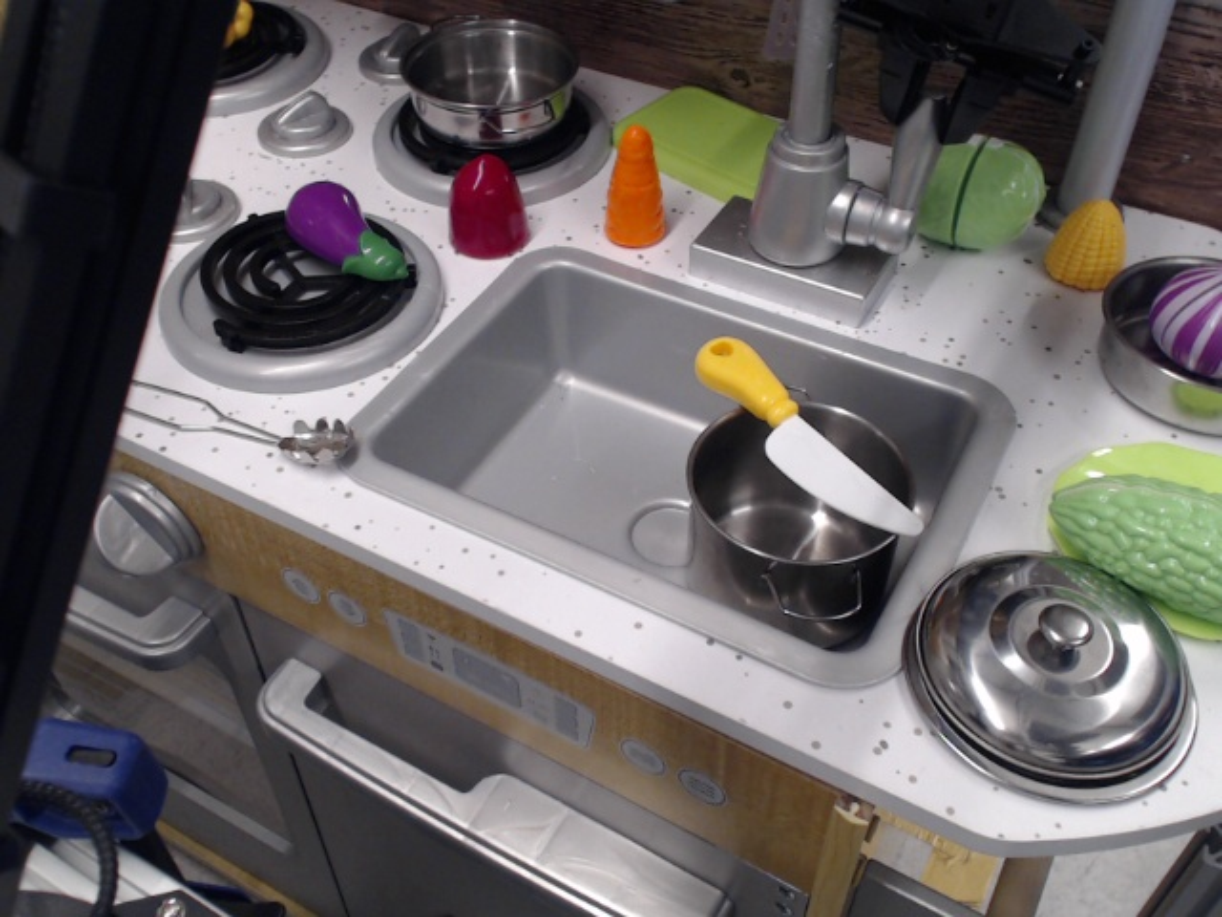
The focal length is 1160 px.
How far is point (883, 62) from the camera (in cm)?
48.7
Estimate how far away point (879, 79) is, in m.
0.499
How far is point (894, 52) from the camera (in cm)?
47.9
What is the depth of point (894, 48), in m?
0.476
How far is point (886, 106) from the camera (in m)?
0.514
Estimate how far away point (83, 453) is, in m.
0.178
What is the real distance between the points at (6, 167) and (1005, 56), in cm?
40.6
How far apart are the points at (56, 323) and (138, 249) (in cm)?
1.6
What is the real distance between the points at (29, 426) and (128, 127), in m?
0.046
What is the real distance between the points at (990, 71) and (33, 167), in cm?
40.2
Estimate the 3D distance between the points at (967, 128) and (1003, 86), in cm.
3.4
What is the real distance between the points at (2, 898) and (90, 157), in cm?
13.1
